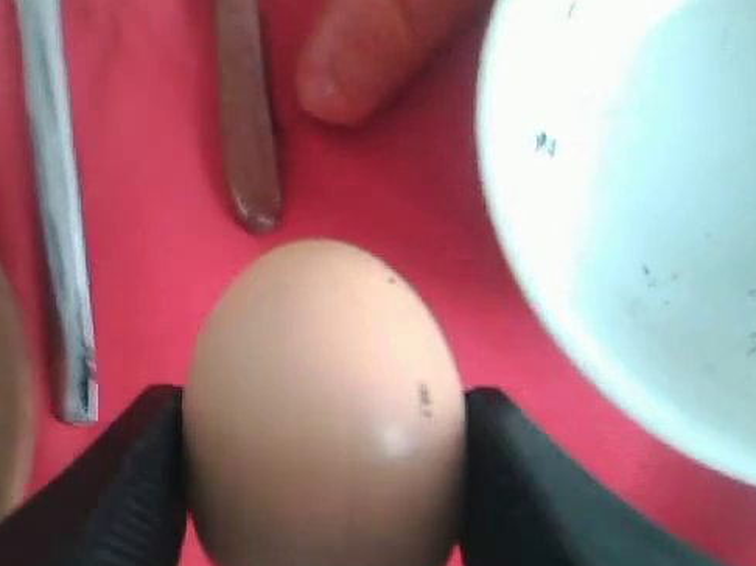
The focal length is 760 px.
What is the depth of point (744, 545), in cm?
18.2
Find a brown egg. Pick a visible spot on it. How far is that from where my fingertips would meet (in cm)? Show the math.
Where the fingertips would meet: at (315, 432), depth ≈ 12.0 cm
Brown egg: at (324, 398), depth ≈ 9.4 cm
Ahead = object depth - fingertip depth = 9.4 - 12.0 = -2.6 cm
Right of the fingertips ≈ 0.1 cm
Down from the fingertips ≈ -1.1 cm
Total distance = √(ahead² + right² + down²) = √((-2.6)² + 0.1² + (-1.1)²) = 2.8 cm
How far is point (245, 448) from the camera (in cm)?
9.6
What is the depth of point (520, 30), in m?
0.142
